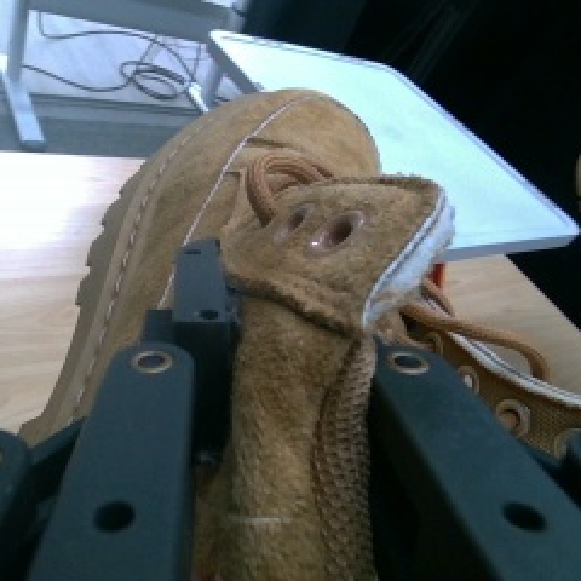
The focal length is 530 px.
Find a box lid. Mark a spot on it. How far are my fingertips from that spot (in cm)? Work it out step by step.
Where the fingertips would meet: pixel (238, 267), depth ≈ 10.8 cm
Box lid: pixel (393, 134), depth ≈ 42.5 cm
Forward = object depth - fingertip depth = 42.5 - 10.8 = 31.7 cm
Right of the fingertips ≈ 14.0 cm
Down from the fingertips ≈ -12.2 cm
Straight-line distance = sqrt(forward^2 + right^2 + down^2) = sqrt(31.7^2 + 14.0^2 + (-12.2)^2) = 36.7 cm
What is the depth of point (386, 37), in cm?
165.2
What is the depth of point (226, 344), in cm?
8.4
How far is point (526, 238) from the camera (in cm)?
37.3
